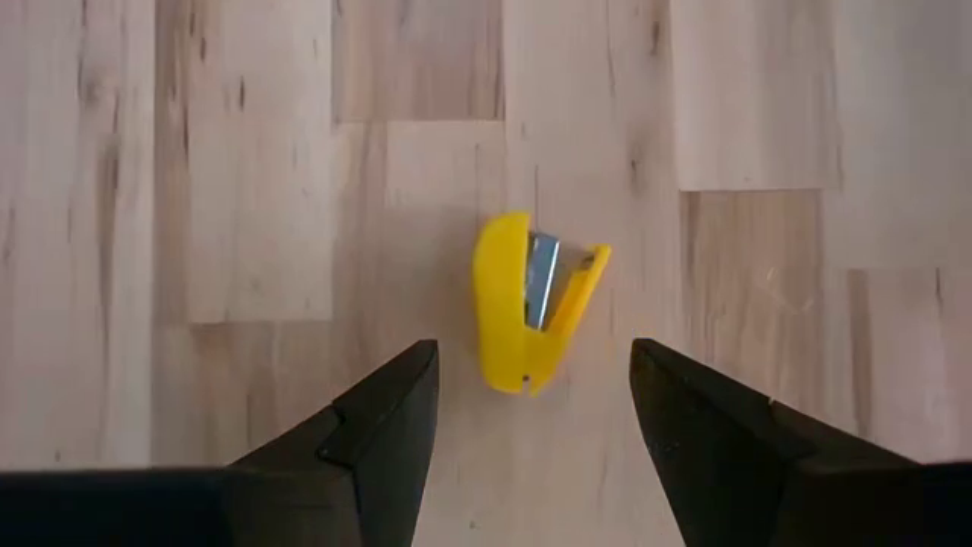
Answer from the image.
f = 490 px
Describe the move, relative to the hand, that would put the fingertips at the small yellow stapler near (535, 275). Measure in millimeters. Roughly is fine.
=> 1mm left, 16mm up, 8mm forward
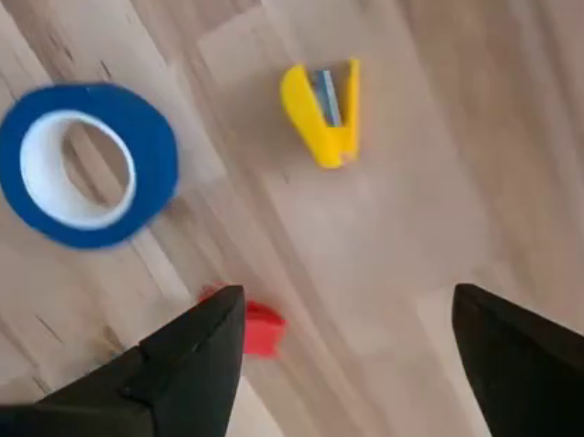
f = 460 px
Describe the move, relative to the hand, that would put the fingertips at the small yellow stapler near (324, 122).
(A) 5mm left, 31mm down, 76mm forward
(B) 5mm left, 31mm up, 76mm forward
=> B
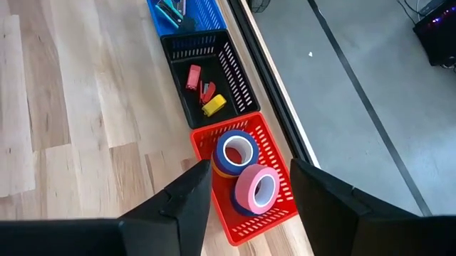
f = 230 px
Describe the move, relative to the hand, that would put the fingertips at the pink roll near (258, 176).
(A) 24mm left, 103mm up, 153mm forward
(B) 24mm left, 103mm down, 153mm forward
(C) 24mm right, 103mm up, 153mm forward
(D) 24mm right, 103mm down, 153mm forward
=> D
